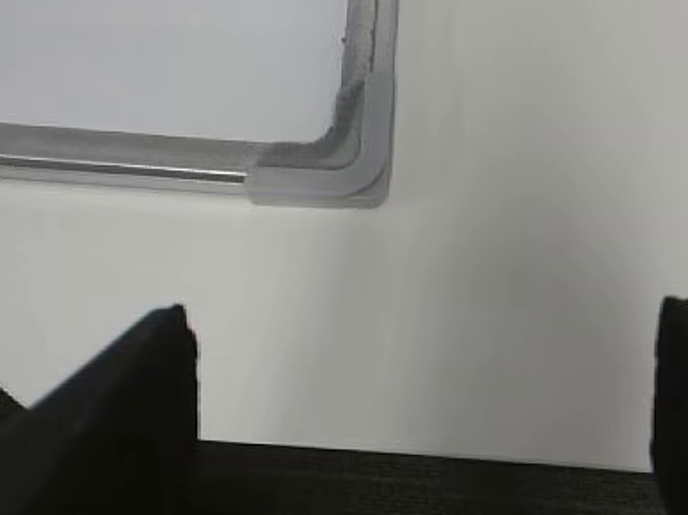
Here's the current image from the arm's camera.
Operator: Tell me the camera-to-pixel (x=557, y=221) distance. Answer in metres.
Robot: approx. 0.301 m
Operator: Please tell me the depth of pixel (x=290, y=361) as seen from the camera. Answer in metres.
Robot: approx. 0.297 m
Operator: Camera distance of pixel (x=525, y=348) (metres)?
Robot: approx. 0.292 m
